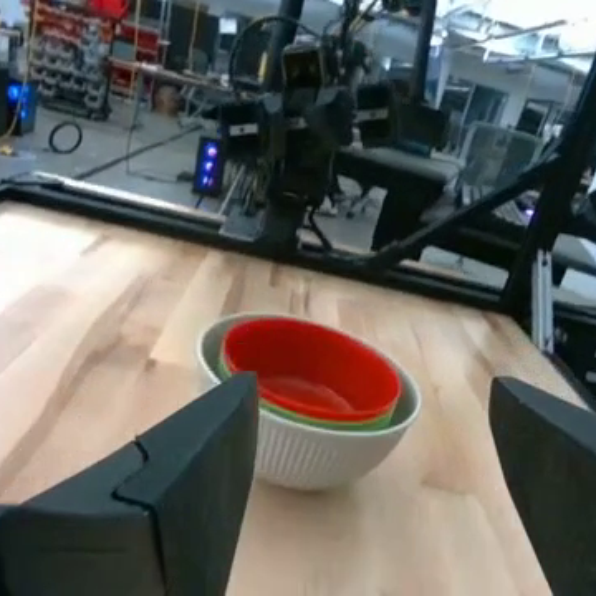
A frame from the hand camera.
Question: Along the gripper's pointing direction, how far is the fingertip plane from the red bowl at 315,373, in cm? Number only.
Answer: 26.5

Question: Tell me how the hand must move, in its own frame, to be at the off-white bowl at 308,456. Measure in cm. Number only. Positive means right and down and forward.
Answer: (-2.0, +11.5, +14.1)

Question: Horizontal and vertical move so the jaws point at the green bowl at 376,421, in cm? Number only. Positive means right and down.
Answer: (+1.8, +11.5)

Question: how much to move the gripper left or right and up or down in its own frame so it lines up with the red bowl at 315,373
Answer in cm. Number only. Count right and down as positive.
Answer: (-2.0, +12.9)

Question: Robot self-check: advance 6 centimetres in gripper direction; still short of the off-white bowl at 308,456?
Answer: yes

